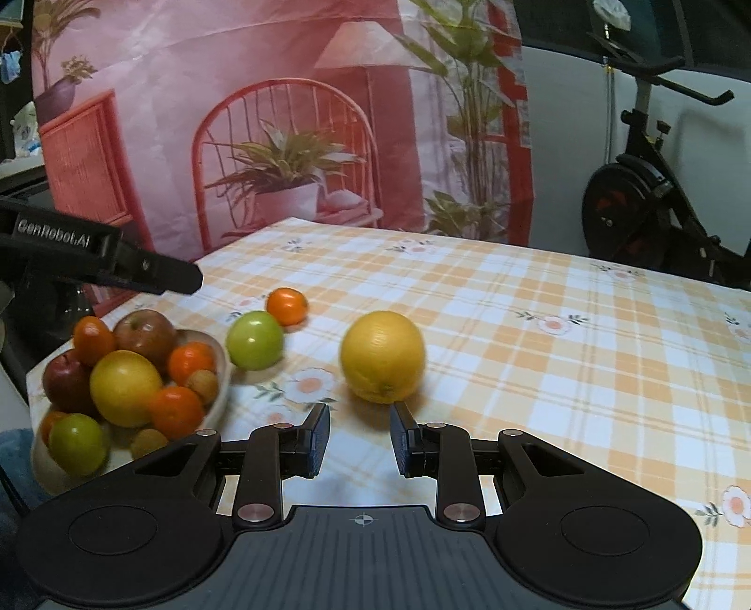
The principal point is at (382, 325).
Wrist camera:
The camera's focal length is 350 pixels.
<question>Using the camera axes x right, y down, z forward, what are the x, y, z coordinates of the large yellow citrus in mm?</question>
<answer>[13, 16, 199]</answer>
<question>Tell me the coordinates of the green apple in the camera's frame of reference, where the axes are x right, y down, z forward, in mm.</question>
<answer>[-79, 8, 255]</answer>
